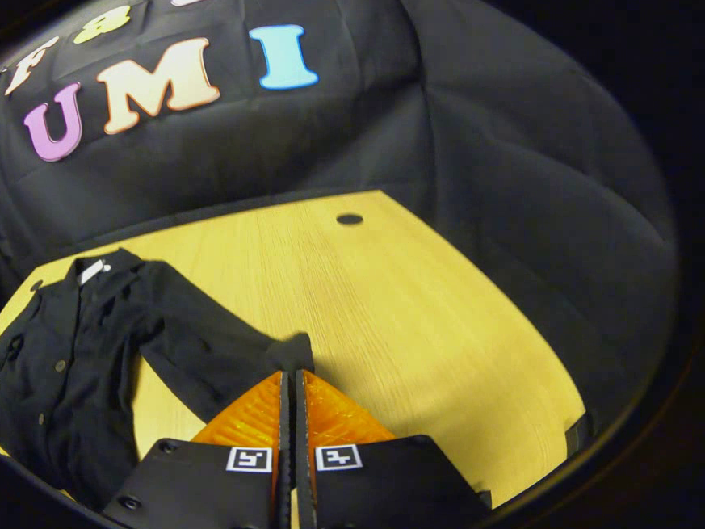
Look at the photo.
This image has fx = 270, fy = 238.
Question: Between the point at x=424, y=390 and the point at x=169, y=164, which is further from where the shot was taken?
Answer: The point at x=169, y=164

Question: ok so the point at x=120, y=233 and the point at x=504, y=306, which one is further away from the camera in this shot
Answer: The point at x=120, y=233

Question: How far is the point at x=424, y=390 away from the point at x=325, y=97? No need to be exact.
Answer: 79 cm

Question: Is the point at x=381, y=270 or is the point at x=141, y=118 the farther one from the camera?
Answer: The point at x=141, y=118

Question: How far away does the point at x=325, y=97 sit from the point where this was shot? No need to be exact.
Answer: 62 cm

